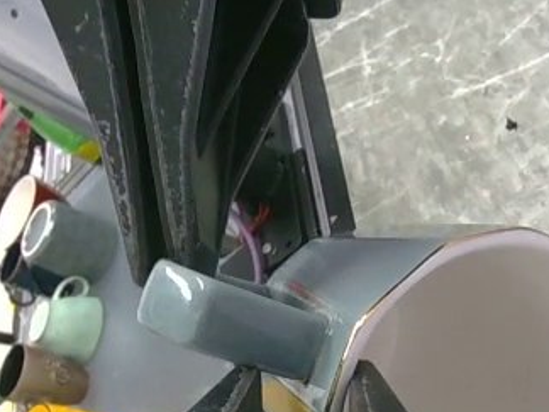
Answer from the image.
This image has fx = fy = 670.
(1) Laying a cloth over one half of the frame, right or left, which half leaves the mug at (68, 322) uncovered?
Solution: right
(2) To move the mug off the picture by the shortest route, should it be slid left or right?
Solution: left
